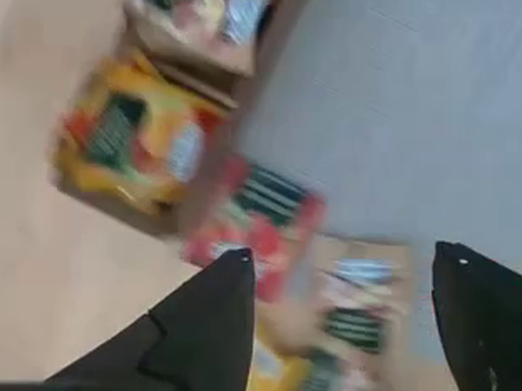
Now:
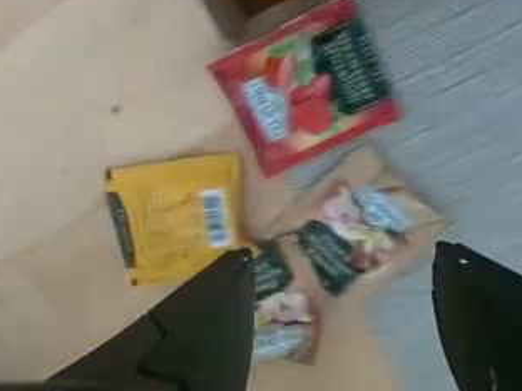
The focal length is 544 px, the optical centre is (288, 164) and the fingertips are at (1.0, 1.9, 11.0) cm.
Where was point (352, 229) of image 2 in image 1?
[353, 298]
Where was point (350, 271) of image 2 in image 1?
[374, 329]
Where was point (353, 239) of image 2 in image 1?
[360, 305]
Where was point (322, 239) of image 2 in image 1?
[338, 319]
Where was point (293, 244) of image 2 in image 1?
[322, 335]
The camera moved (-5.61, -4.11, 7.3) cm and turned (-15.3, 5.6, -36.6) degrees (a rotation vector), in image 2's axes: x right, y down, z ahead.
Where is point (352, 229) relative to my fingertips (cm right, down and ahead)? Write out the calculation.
Match in image 1: (353, 298)
Lens distortion: small
Without the rotation = (353, 298) rotated by (15.3, -5.6, 36.6) degrees = (256, 155)
Disparity in x = 256 − 352 = -96 px
Pixels from centre = 256 − 288 = -32 px
Depth = (focal length × move right − pixels from centre × move ahead) / disparity = (544 × (-5.61) − (-32) × 7.3) / (-96) = (-3051.84 − (-233.6)) / (-96) = -2818.24 / (-96) = 29.4 cm
Right of the camera = (x − centre x) × depth / focal length = (352 − 288) × 29.4 / 544 = 3.5 cm
Down from the camera = (y − centre y) × depth / focal length = (229 − 164) × 29.4 / 544 = 3.5 cm
Offset = (right, down, depth) − fingertips = (3.5, 3.5, 29.4) − (1.0, 1.9, 11.0) = (2.5, 1.6, 18.4) cm
Would the fingertips close on that exact spot? no
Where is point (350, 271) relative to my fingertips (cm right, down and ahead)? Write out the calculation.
Match in image 1: (374, 329)
Lens distortion: small
Without the rotation = (374, 329) rotated by (15.3, -5.6, 36.6) degrees = (255, 189)
Disparity in x = 255 − 350 = -95 px
Pixels from centre = 255 − 288 = -33 px
Depth = (focal length × move right − pixels from centre × move ahead) / disparity = (544 × (-5.61) − (-33) × 7.3) / (-95) = (-3051.84 − (-240.9)) / (-95) = -2810.94 / (-95) = 29.6 cm
Right of the camera = (x − centre x) × depth / focal length = (350 − 288) × 29.6 / 544 = 3.4 cm
Down from the camera = (y − centre y) × depth / focal length = (271 − 164) × 29.6 / 544 = 5.8 cm
Offset = (right, down, depth) − fingertips = (3.4, 5.8, 29.6) − (1.0, 1.9, 11.0) = (2.4, 3.9, 18.6) cm
Would the fingertips close on that exact spot? no
